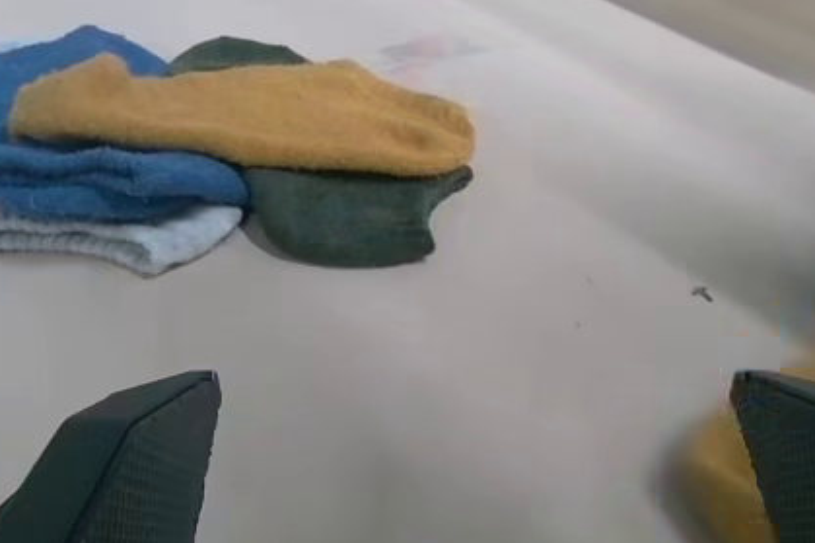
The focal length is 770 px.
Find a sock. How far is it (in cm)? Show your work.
Pixel: (335, 117)
Endpoints: (17, 97), (470, 125)
Span in pixels = √((470 − 17)² + (125 − 97)²) = 454 px
Actual span ≈ 16.5 cm
Depth = focal length × actual span / span in pixels = 770 × 16.5 / 454 = 28.0 cm
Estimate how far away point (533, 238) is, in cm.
27.6
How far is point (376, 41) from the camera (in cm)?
41.9
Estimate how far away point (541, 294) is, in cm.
24.8
